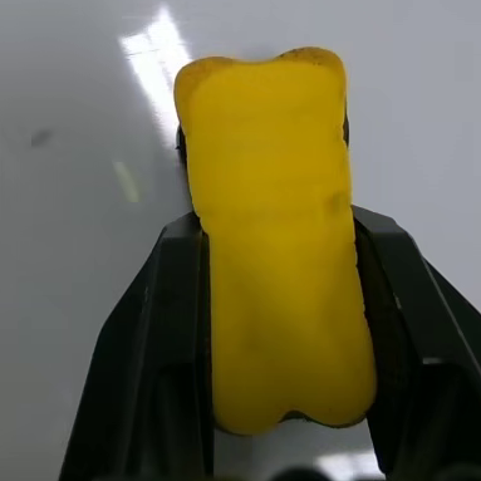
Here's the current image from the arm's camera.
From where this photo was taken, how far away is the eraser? 7.8 centimetres
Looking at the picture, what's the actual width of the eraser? 2.4 centimetres
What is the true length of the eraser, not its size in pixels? 6.2 centimetres
